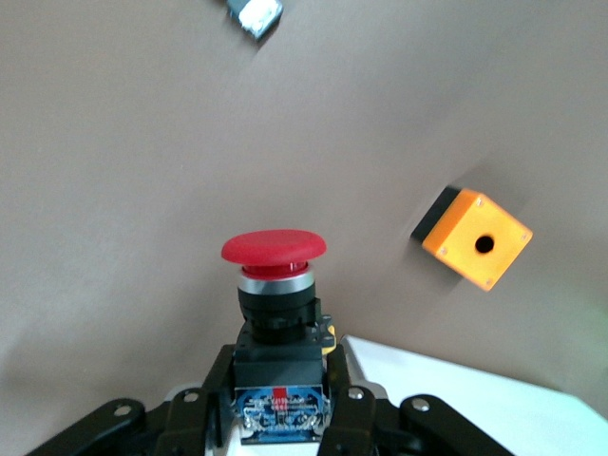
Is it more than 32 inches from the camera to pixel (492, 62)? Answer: no
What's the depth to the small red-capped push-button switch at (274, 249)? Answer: 5.3 inches
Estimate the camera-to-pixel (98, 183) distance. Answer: 14.3 inches
